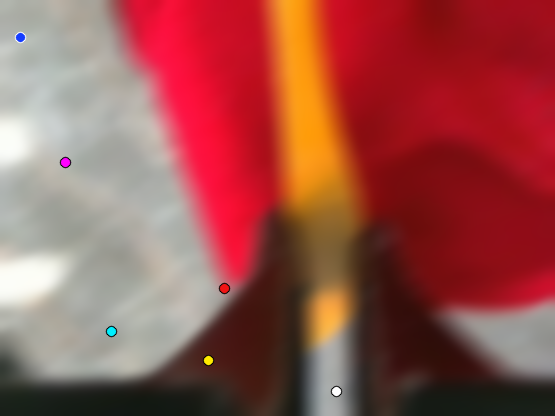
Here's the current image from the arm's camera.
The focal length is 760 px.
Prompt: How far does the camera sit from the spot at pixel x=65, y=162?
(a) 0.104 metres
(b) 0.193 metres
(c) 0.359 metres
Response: b

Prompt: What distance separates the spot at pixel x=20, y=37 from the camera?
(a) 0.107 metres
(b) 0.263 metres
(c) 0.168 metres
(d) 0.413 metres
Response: c

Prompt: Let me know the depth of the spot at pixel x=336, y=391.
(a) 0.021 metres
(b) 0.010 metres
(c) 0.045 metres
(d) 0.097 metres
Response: d

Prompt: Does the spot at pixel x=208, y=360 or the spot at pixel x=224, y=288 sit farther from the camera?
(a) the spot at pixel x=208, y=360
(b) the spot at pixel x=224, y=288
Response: b

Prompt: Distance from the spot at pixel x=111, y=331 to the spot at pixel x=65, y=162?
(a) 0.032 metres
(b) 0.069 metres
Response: b

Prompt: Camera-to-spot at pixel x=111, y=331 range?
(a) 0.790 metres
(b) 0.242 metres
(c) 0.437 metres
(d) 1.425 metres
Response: b

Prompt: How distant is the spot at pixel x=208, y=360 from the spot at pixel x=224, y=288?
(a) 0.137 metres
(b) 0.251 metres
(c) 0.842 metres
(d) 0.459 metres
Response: a

